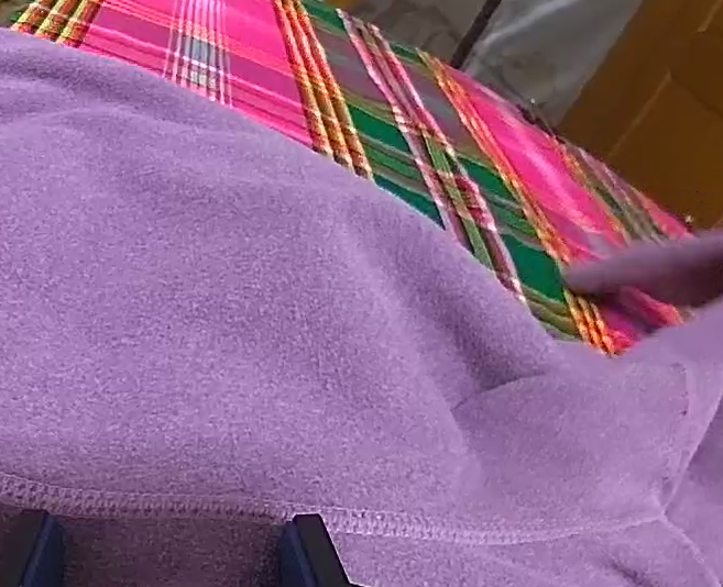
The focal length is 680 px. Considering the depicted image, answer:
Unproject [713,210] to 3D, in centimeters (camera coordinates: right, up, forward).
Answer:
(72.1, 17.5, 123.2)

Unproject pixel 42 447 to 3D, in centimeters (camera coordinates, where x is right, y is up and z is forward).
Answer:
(-5.9, -2.9, 11.4)

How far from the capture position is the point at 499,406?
18.0cm

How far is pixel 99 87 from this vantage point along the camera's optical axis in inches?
7.80

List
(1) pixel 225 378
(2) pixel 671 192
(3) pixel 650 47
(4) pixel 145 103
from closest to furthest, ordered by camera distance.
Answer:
(1) pixel 225 378, (4) pixel 145 103, (2) pixel 671 192, (3) pixel 650 47

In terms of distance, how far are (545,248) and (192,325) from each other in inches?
10.33

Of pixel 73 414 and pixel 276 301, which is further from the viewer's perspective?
pixel 276 301

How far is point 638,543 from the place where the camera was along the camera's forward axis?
0.154 meters

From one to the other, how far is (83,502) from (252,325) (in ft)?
0.199

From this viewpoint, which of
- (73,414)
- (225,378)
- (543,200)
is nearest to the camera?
(73,414)

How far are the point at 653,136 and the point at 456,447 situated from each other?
1.596m

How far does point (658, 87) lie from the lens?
62.03 inches

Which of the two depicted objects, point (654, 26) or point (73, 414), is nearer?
point (73, 414)

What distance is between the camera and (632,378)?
0.609ft

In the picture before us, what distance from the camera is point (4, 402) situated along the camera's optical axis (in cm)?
11.7

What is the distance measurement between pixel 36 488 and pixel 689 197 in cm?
145.4

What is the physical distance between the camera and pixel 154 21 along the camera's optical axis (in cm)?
33.0

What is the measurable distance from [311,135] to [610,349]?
17.6cm

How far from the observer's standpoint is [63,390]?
0.125m

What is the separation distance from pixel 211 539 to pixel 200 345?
47 millimetres

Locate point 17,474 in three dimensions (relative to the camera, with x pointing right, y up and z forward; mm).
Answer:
(-61, -33, 108)

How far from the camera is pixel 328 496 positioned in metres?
0.136

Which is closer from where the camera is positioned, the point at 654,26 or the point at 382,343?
the point at 382,343
